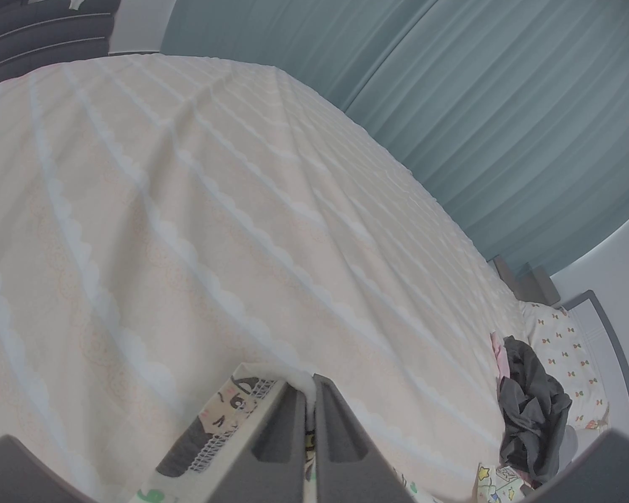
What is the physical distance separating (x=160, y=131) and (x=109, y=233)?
16.4 cm

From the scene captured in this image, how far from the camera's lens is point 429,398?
0.217 metres

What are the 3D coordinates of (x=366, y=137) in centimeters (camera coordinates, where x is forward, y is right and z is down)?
(78.7, 20.4, -44.3)

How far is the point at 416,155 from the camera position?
3.485ft

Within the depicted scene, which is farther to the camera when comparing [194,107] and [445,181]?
[445,181]

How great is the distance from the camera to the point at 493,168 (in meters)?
0.922

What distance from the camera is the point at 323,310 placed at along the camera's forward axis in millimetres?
208

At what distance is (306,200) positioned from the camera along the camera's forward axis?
0.289 meters

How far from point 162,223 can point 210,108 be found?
10.62 inches

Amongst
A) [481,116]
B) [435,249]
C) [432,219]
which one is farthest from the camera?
[481,116]

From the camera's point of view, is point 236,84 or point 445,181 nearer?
point 236,84

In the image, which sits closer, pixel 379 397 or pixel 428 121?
pixel 379 397

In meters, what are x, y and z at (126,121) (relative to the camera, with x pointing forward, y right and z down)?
(0.197, -0.235, -0.170)

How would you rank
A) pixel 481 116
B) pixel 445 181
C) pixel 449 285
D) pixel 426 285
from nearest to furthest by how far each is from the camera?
1. pixel 426 285
2. pixel 449 285
3. pixel 481 116
4. pixel 445 181

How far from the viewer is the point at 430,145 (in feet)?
3.296

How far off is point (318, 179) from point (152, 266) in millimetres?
281

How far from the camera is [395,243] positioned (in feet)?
1.257

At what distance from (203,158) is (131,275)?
16.9 centimetres

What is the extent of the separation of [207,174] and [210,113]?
16.4 centimetres

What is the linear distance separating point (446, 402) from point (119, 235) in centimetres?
40.5

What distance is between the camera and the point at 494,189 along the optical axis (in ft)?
3.188

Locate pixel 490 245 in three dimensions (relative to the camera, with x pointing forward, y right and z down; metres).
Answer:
(1.138, 1.087, -0.052)

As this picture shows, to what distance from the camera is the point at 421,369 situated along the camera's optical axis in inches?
9.35
